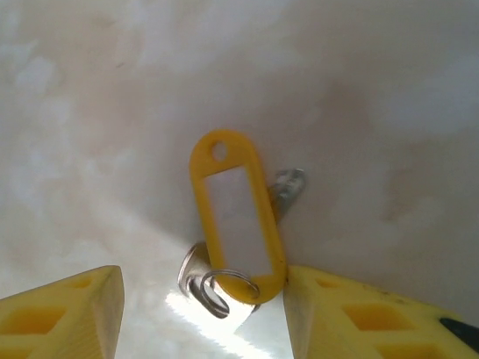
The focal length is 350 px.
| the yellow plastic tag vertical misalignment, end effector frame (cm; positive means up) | 1.4 |
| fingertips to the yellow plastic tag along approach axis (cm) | 1.3 |
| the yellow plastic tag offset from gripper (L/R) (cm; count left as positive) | -0.9 |
